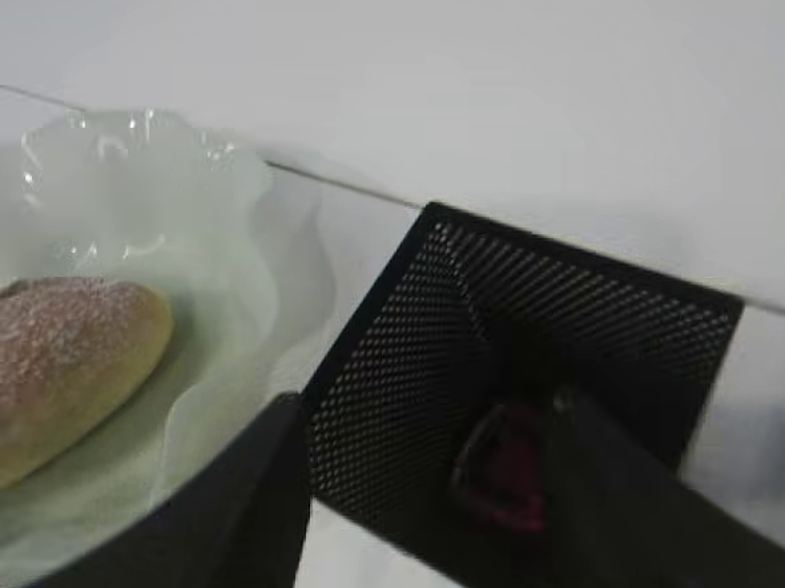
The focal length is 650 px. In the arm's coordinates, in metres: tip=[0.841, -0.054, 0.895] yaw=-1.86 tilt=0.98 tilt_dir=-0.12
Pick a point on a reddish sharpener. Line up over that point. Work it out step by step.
Reddish sharpener: pixel (506, 470)
Going straight down, the gripper lands at: (495, 508)
Offset right in the picture ≈ 0.004 m
Offset up in the picture ≈ 0.012 m
Picture right, in the arm's axes = (cos(yaw), sin(yaw)) = (cos(-1.86), sin(-1.86)) = (-0.285, -0.958)
Picture up, in the arm's axes = (-sin(yaw), cos(yaw)) = (0.958, -0.285)
Move = offset right × picture right + offset up × picture up = 0.004 × (-0.285, -0.958) + 0.012 × (0.958, -0.285) = (0.010, -0.007) m
Target = tip + move = (0.841, -0.054) + (0.010, -0.007) = (0.851, -0.061) m
Length of the move = √(0.010² + (-0.007)²) = 0.012 m
Lined up already (within 0.02 m)? 0.012 < 0.02, so yes
